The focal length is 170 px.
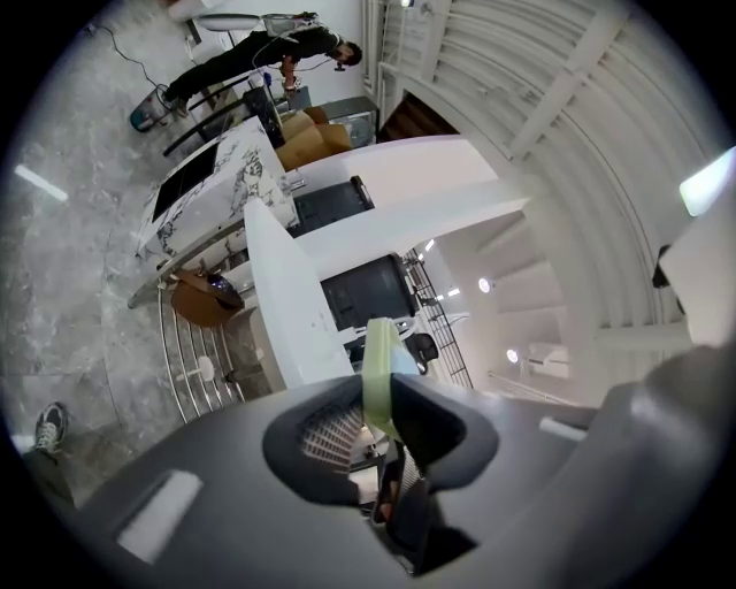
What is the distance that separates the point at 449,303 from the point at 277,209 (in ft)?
19.611

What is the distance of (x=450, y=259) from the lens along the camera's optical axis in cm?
567.1

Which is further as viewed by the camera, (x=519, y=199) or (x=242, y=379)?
(x=519, y=199)

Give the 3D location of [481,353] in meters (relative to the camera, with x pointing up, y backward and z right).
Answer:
(-2.270, -5.587, 4.053)

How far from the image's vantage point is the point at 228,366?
67.6 cm

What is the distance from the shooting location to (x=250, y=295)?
0.890 meters

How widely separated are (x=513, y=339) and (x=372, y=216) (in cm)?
684.9

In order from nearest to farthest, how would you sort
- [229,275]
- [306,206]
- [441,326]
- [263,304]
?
[263,304] < [229,275] < [306,206] < [441,326]

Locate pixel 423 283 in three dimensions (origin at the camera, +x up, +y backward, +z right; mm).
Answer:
(321, -6010, 1857)

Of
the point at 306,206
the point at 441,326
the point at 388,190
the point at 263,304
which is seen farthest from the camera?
the point at 441,326

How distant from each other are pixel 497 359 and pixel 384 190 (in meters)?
7.199

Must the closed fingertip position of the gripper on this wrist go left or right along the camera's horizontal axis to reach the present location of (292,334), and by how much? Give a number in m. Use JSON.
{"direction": "left", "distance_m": 0.186}

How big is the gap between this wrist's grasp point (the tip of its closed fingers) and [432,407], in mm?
48

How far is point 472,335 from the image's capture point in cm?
559.6

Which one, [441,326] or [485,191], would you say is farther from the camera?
[441,326]

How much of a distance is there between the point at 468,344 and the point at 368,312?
588.1 centimetres

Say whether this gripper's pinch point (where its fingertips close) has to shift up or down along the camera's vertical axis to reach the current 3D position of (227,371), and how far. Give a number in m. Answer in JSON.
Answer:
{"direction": "down", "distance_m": 0.330}

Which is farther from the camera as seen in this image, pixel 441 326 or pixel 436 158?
pixel 441 326

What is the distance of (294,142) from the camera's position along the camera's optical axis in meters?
1.086

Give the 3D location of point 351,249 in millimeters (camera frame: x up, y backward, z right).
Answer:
(224, -871, -105)

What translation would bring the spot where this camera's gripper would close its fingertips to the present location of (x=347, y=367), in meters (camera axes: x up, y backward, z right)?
(-0.277, -0.610, -0.112)

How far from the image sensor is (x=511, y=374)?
16.357ft

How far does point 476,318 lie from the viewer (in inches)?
220.86

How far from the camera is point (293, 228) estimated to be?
1212 mm

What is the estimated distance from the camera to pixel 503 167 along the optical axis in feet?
3.719

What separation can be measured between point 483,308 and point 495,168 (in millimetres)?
5547

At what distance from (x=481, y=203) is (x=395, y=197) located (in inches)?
30.13
